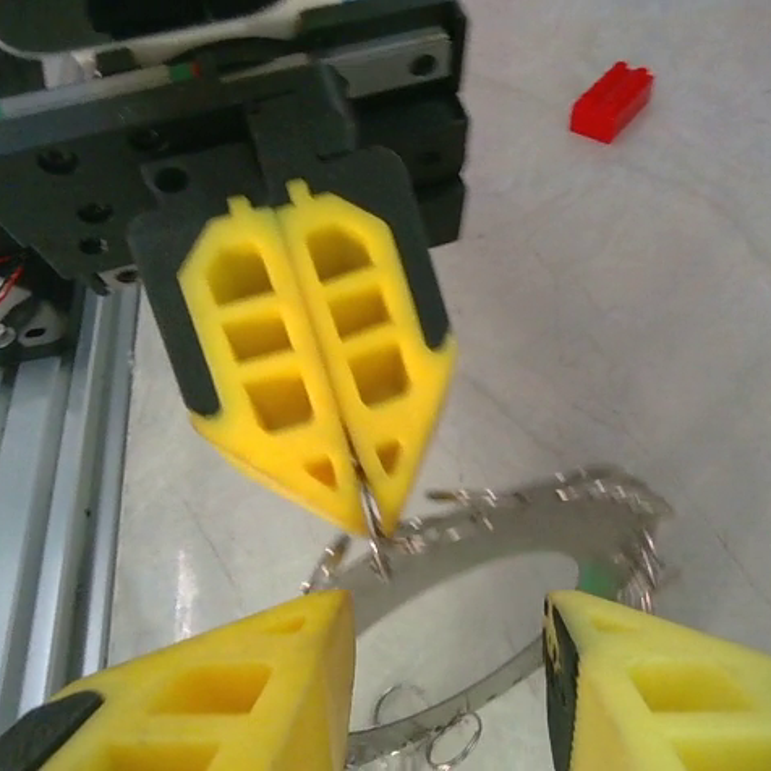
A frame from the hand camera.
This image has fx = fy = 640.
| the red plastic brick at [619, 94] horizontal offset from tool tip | 11.9 cm to the right. |
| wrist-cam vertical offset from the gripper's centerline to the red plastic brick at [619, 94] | 5.9 cm up. |
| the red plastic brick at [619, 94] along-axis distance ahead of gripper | 40.3 cm. |
